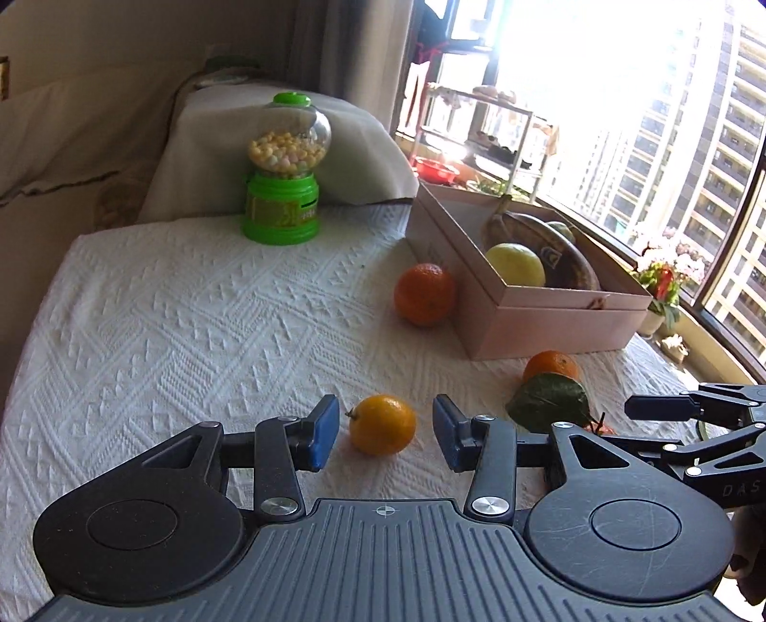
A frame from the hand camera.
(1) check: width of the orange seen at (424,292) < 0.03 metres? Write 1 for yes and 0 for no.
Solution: 0
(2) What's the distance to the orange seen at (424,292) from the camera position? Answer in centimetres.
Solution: About 25.9 centimetres
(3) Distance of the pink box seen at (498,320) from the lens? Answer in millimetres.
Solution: About 238 millimetres
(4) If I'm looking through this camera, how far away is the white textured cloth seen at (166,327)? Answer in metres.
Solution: About 0.223 metres
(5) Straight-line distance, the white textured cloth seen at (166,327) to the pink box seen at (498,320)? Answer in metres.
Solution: About 0.235 metres
